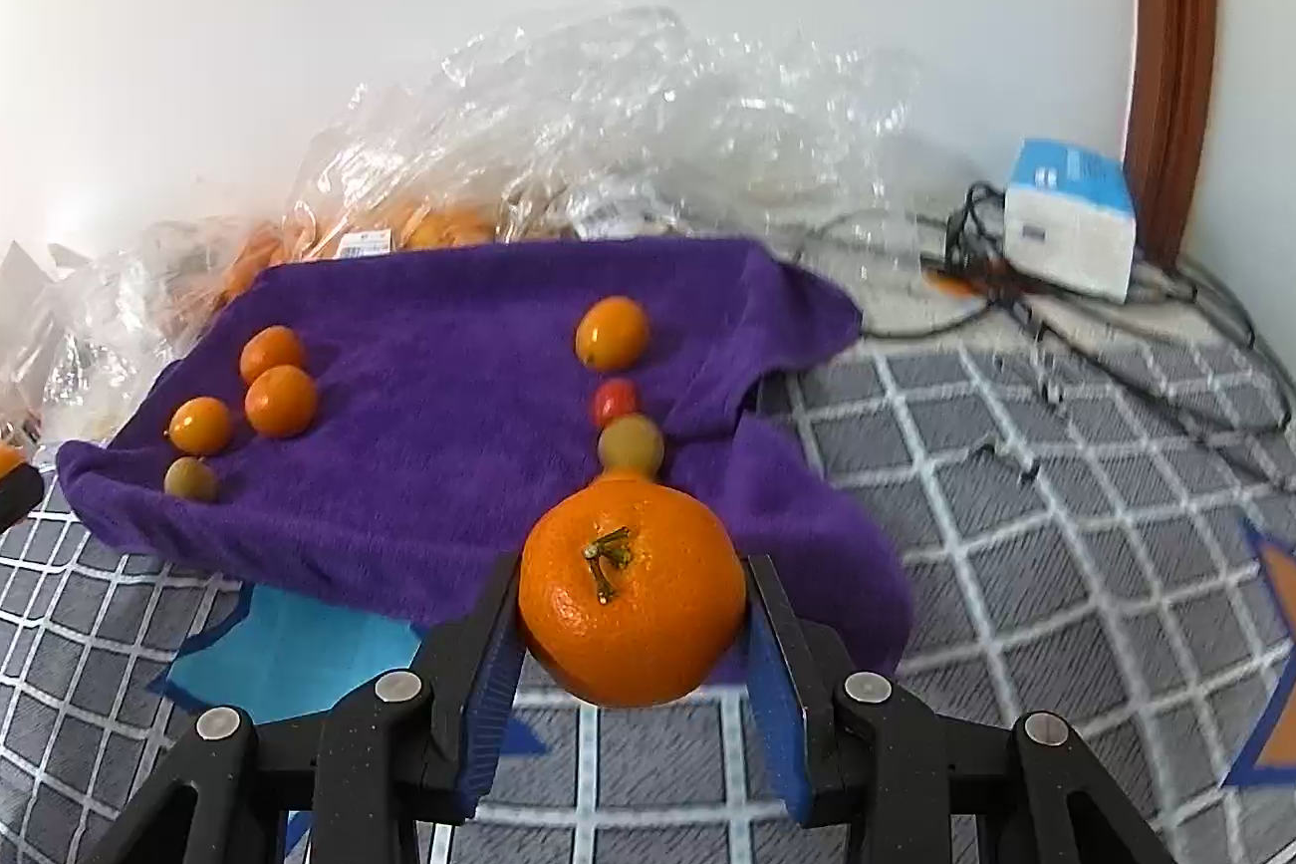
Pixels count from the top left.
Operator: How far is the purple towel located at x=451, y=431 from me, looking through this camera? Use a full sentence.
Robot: From the viewpoint of this photo, the purple towel located at x=451, y=431 is 27.0 cm away.
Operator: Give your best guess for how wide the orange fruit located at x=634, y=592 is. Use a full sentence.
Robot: The true width of the orange fruit located at x=634, y=592 is 3.8 cm.
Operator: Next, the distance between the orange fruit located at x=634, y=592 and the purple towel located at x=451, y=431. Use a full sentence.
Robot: From the orange fruit located at x=634, y=592 to the purple towel located at x=451, y=431 it is 19.5 cm.
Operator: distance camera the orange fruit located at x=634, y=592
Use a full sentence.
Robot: The estimated depth of the orange fruit located at x=634, y=592 from the camera is 9.3 cm.
